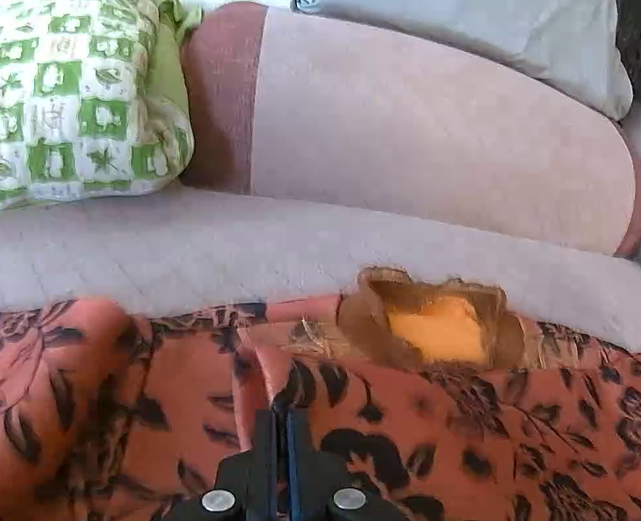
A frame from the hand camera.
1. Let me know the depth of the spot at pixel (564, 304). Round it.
Approx. 39 centimeters.
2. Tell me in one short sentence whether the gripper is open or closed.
The gripper is closed.
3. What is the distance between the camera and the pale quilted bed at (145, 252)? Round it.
Approx. 31 centimeters.
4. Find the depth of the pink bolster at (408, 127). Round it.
Approx. 47 centimeters.
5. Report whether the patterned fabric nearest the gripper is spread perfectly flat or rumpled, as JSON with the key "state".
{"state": "rumpled"}
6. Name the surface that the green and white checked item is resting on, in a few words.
the pale grey upholstered seat
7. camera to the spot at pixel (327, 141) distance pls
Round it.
Approx. 46 centimeters.
